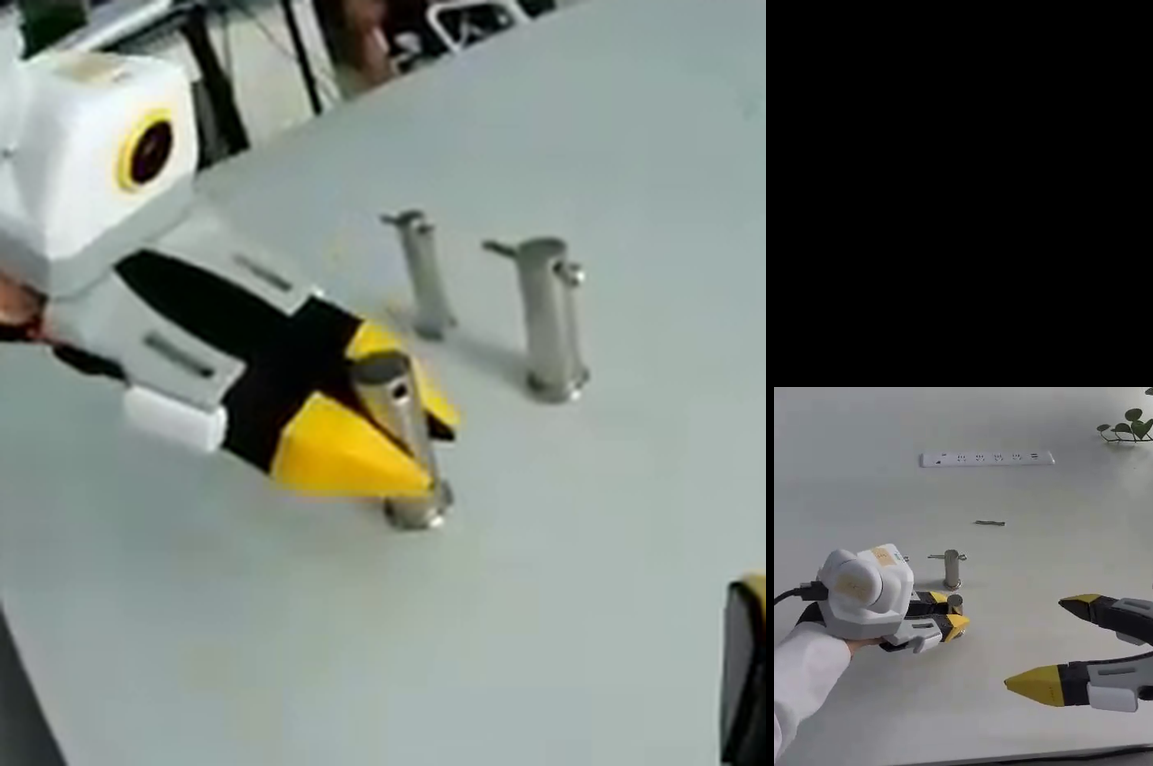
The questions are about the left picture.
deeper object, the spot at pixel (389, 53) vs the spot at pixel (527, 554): The spot at pixel (389, 53)
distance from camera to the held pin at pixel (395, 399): 8.3 inches
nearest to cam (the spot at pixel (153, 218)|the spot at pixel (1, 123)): The spot at pixel (1, 123)
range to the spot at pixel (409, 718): 7.4 inches
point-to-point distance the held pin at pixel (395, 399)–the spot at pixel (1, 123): 5.7 inches
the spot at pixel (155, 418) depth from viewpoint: 8.0 inches
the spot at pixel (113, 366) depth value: 8.2 inches
